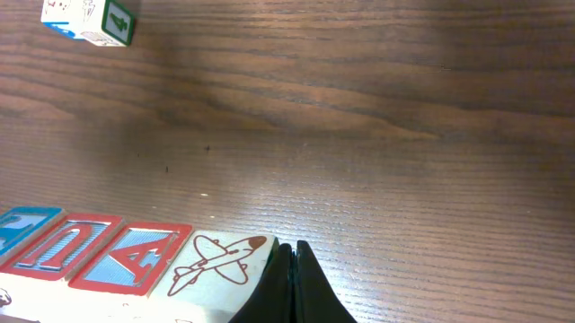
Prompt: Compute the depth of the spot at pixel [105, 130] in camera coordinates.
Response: 0.245 metres.

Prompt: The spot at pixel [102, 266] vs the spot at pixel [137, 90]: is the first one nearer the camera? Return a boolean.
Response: True

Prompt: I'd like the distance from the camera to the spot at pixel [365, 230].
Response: 0.196 metres.

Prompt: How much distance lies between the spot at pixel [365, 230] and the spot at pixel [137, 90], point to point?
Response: 0.211 metres.

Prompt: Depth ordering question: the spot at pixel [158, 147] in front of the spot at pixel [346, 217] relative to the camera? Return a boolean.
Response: False

